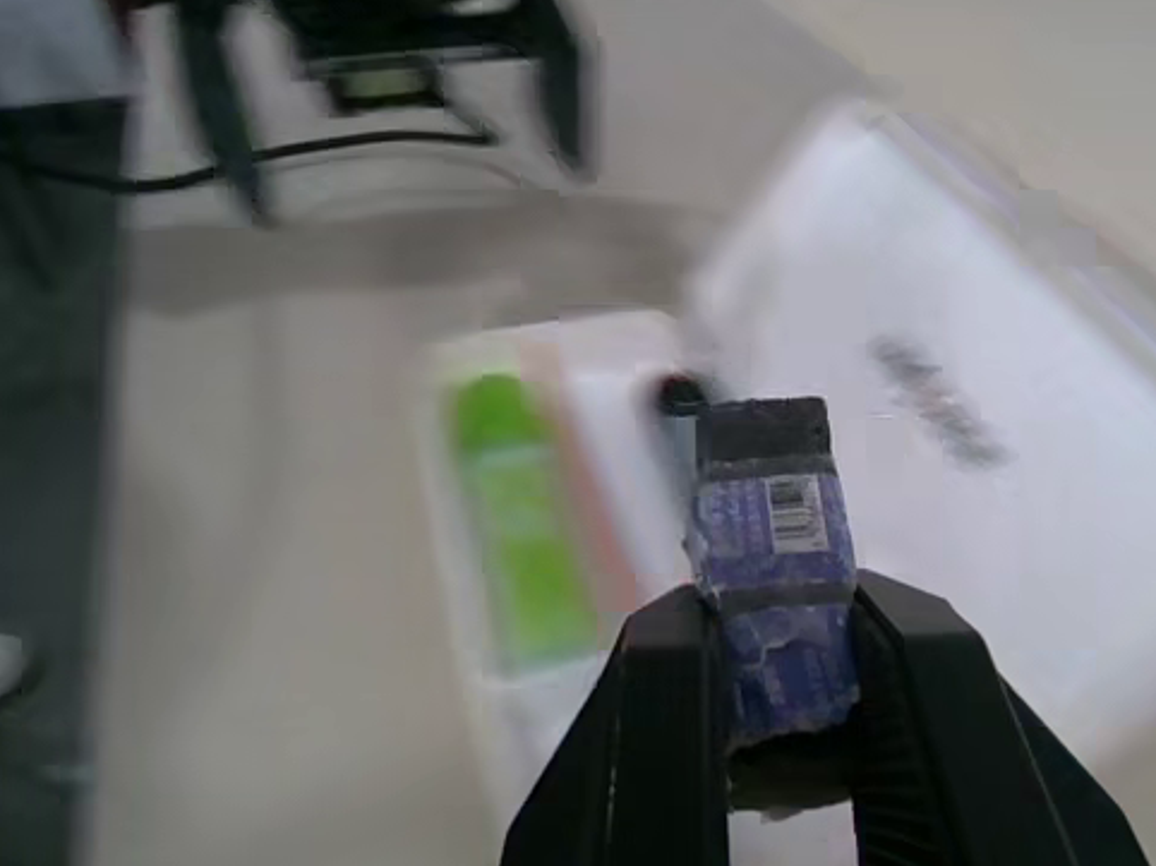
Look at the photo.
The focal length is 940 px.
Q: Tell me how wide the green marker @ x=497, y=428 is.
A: ~1.0 in.
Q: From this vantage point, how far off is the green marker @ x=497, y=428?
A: ~11.4 in.
